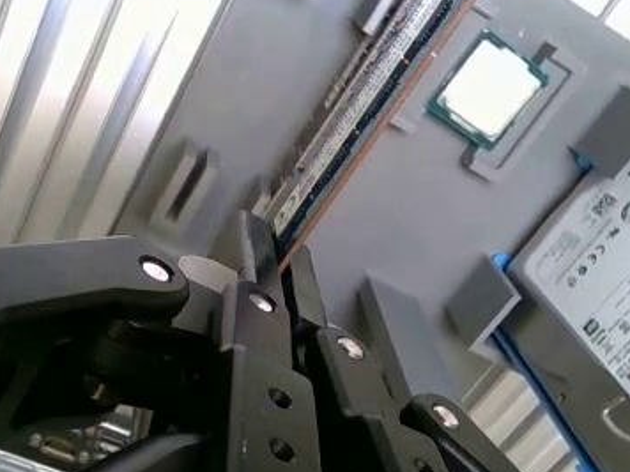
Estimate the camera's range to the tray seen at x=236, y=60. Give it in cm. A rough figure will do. 29
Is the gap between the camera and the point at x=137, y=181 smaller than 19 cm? No
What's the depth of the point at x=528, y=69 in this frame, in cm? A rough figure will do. 30
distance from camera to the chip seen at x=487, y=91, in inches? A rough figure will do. 12
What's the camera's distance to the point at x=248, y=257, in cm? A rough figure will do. 14
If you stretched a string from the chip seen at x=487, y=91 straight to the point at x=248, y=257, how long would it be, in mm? 194
